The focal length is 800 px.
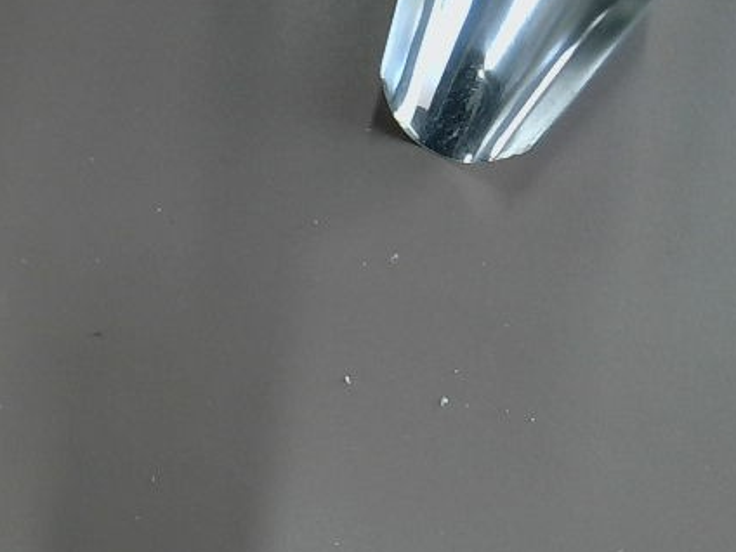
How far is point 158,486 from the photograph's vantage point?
32.7 centimetres

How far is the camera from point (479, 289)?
1.100ft

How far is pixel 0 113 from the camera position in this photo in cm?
33.1

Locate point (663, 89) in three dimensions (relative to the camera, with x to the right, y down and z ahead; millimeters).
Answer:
(121, -77, 341)

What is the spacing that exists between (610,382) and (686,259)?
0.194 feet

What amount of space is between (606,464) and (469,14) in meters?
0.189

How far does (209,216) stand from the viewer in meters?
0.333

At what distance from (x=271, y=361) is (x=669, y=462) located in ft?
0.546

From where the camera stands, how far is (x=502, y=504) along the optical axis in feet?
1.089

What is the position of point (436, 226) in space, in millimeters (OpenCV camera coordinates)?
(28, -20, 336)

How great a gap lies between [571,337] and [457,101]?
10.7 cm

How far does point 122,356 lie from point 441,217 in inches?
5.72

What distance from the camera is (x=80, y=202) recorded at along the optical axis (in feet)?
1.085

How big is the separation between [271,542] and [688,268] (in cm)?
20.4

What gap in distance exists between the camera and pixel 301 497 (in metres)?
0.329

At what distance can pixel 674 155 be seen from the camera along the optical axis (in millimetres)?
340

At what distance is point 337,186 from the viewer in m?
0.335

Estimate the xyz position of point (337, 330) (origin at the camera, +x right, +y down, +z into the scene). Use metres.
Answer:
(-0.013, 0.023, 0.333)
